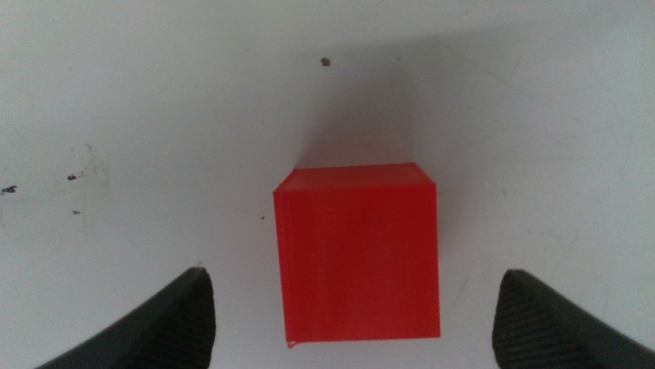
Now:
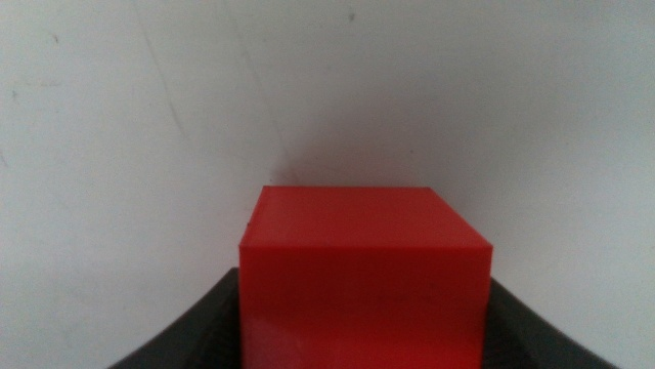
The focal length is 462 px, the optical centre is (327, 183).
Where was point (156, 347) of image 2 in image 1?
on the gripper
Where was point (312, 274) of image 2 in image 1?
moved
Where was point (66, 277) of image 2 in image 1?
out of view
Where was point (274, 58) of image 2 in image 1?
out of view
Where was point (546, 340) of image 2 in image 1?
on the gripper
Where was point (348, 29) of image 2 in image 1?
out of view
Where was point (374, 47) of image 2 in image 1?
out of view
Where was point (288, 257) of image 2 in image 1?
moved
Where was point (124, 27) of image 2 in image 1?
out of view
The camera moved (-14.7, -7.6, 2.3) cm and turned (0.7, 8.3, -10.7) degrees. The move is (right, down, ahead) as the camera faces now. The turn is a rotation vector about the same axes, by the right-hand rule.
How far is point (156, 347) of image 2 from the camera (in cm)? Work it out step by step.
Same point in image 1: it moves with the camera, so can't triangulate
Depth by eye ≈ 7.9 cm
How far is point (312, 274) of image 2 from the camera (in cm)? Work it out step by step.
Same point in image 1: it moved, so can't triangulate
Depth by eye ≈ 9.2 cm
